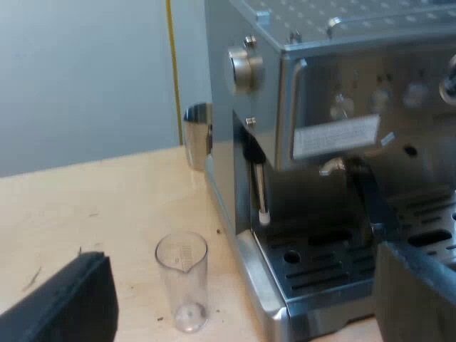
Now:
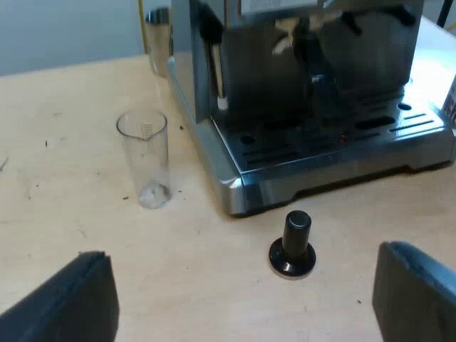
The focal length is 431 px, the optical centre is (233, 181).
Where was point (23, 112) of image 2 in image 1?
[59, 212]
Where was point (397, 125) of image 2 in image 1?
[453, 242]
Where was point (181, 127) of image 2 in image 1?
[218, 231]
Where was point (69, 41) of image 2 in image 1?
[107, 131]
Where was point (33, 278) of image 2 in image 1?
out of view
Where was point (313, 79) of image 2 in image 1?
[373, 227]
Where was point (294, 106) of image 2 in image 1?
[339, 216]
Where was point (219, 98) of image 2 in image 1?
[261, 213]
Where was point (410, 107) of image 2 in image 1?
out of view
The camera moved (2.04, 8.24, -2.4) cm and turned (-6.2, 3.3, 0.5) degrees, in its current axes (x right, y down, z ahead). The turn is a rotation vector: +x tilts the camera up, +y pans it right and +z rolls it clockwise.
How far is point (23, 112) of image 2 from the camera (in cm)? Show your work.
Match in image 1: (59, 212)
Lens distortion: small
With the camera's turn undone = (59, 212) rotated by (6.2, -3.3, -0.5) degrees = (30, 167)
Disparity in y = 167 - 112 = 55 px
Pixels from centre = 167 - 181 = -14 px
Depth = (focal length * move down - pixels from centre * move ahead) / disparity = (431 * 8.24 - (-14) * (-2.4)) / 55 = (3551.44 - 33.6) / 55 = 3517.84 / 55 = 64.0 cm
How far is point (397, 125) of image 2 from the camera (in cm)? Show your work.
Match in image 1: (453, 242)
Lens distortion: small
With the camera's turn undone = (453, 242) rotated by (6.2, -3.3, -0.5) degrees = (421, 192)
Disparity in y = 192 - 125 = 67 px
Pixels from centre = 192 - 181 = 11 px
Depth = (focal length * move down - pixels from centre * move ahead) / disparity = (431 * 8.24 - 11 * (-2.4)) / 67 = (3551.44 - (-26.4)) / 67 = 3577.84 / 67 = 53.4 cm
